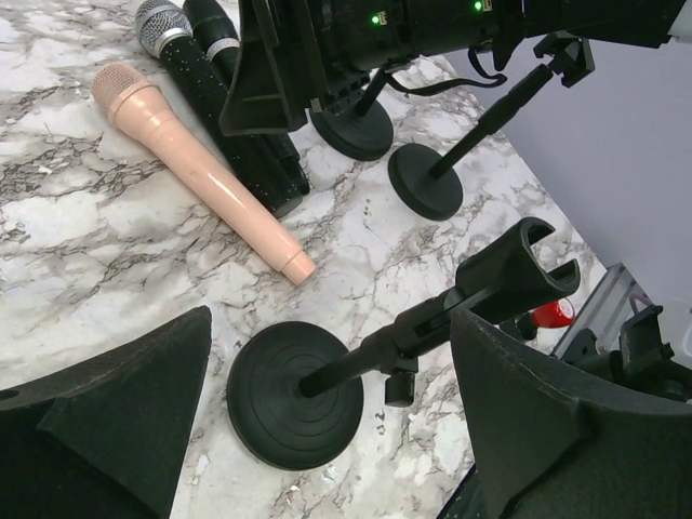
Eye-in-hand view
**in the picture how much farther away pixel x=663, y=66 is than pixel x=21, y=235**
about 28.2 cm

**in the picture how much farther away the clip at x=519, y=270 is than pixel x=184, y=398**
about 6.1 cm

**in the picture how much farther away pixel x=333, y=78 is than pixel x=506, y=262**
about 8.4 cm

**Give me the range from the camera to pixel x=340, y=423.**
about 32.8 cm

**Give the depth of pixel x=377, y=420 relative to the camera.**
about 36.4 cm

**Can you estimate how far the clip at x=519, y=270 is from pixel x=333, y=78?**
about 17.3 cm

